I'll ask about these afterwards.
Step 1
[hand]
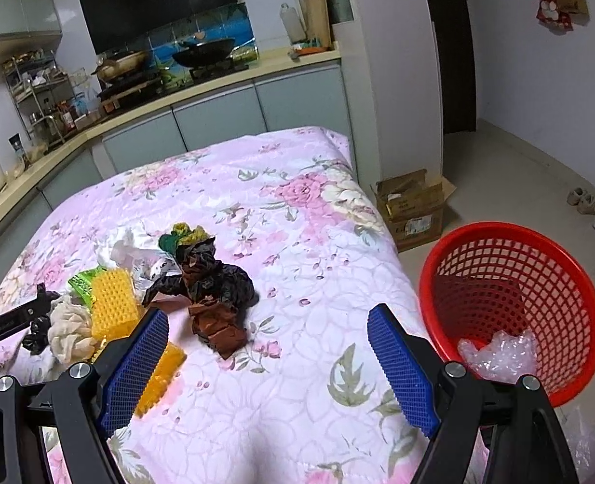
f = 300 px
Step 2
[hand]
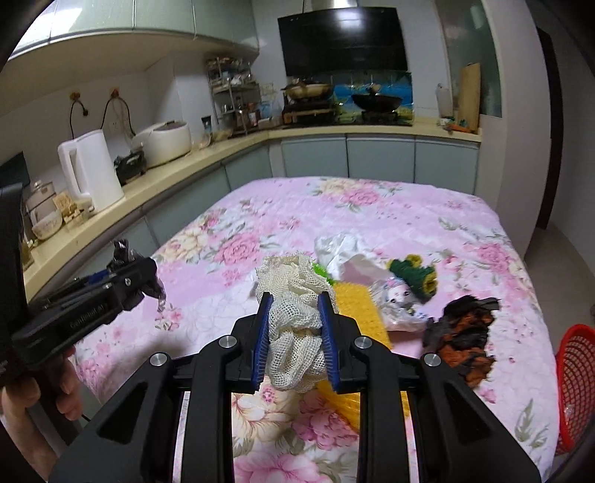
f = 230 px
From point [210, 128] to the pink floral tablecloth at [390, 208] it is 45.2 inches.
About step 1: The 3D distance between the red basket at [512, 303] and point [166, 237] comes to 16.8 inches.
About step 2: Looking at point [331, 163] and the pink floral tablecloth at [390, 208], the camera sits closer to the pink floral tablecloth at [390, 208].
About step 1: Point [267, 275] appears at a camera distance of 10.5 inches.
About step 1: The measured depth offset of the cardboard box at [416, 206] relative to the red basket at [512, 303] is 31.5 inches.
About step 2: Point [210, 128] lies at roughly 44.3 inches from the camera.
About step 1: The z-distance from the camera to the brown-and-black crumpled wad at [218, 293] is 8.2 inches.
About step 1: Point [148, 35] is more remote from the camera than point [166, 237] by 36.3 inches.
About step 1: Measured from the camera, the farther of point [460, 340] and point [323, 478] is point [460, 340].
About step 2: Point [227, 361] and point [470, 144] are 52.2 inches apart.
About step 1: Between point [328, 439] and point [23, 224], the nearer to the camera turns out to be point [328, 439].
